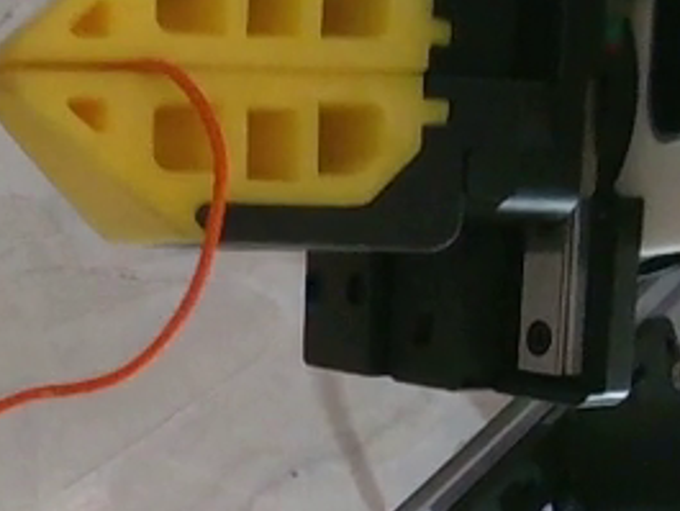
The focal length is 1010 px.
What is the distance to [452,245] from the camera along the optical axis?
190 mm

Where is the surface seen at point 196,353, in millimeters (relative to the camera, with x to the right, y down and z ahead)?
(-51, 34, 357)

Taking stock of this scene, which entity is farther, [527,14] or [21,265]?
[21,265]

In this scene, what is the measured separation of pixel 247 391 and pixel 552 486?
0.594ft

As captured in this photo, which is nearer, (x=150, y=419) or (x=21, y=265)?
(x=21, y=265)

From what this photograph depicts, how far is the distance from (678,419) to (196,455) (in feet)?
0.73

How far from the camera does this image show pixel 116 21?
146 mm

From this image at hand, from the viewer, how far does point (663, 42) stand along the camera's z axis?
0.480ft

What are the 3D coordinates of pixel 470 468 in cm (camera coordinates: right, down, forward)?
(5.8, 9.5, 46.0)

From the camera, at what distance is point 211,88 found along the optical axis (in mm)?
150

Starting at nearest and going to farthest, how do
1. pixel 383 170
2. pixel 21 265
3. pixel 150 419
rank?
pixel 383 170 < pixel 21 265 < pixel 150 419

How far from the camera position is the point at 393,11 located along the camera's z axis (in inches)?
6.11

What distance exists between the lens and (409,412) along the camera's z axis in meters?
0.43

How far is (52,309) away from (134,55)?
0.19 meters

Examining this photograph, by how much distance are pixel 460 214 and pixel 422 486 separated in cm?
29.8

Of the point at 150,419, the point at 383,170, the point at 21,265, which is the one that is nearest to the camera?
the point at 383,170

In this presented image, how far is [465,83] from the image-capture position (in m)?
0.16

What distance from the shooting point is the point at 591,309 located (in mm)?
176

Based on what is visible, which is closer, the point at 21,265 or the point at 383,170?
the point at 383,170

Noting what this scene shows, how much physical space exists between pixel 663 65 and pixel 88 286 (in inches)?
8.73

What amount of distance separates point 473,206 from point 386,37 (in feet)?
0.09

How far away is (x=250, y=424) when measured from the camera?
37.1cm

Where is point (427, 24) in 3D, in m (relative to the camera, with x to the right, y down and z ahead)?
(0.012, -0.033, 0.157)
